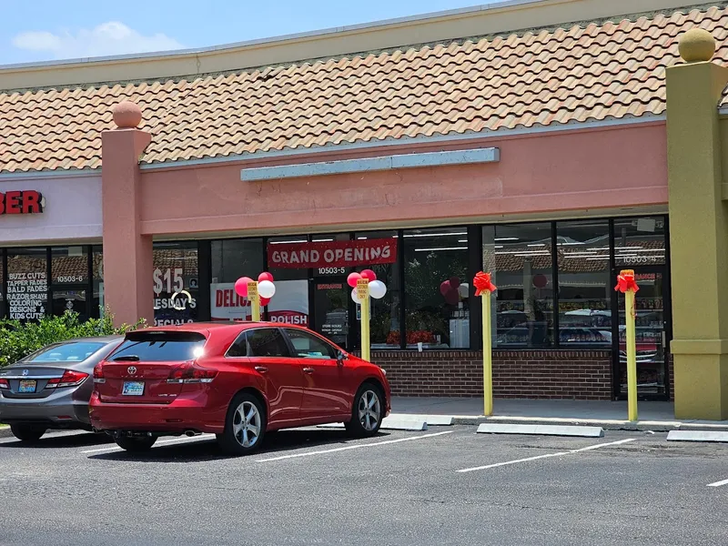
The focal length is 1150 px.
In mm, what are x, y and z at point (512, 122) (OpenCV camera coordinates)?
(2344, -2373, 18109)

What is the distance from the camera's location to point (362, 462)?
1230 cm

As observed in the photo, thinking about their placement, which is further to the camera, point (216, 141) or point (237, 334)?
point (216, 141)

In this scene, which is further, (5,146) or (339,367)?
(5,146)

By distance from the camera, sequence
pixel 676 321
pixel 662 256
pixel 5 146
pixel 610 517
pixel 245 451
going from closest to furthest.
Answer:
pixel 610 517 → pixel 245 451 → pixel 676 321 → pixel 662 256 → pixel 5 146

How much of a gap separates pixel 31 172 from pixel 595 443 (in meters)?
12.4

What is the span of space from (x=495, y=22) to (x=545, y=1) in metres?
1.02

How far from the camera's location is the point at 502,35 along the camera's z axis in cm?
2131

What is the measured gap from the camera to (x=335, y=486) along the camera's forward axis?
413 inches

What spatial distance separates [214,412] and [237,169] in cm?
847

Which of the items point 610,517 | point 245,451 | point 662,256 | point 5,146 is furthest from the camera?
point 5,146

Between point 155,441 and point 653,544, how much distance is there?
819 cm

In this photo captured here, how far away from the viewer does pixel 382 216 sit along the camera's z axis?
19.1 metres

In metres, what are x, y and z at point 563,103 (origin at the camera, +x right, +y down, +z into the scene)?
(3.16, -2.68, 18.17)

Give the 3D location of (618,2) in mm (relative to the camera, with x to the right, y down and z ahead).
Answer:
(4488, -4777, 20281)

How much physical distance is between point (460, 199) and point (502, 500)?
9366 millimetres

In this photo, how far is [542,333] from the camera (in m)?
20.2

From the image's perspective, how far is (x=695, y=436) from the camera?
577 inches

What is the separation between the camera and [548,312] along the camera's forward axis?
20.1m

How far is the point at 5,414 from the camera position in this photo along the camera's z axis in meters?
14.4

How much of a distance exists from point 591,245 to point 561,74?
9.70ft

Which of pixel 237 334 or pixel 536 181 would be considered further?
pixel 536 181

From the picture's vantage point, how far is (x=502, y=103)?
18859 millimetres
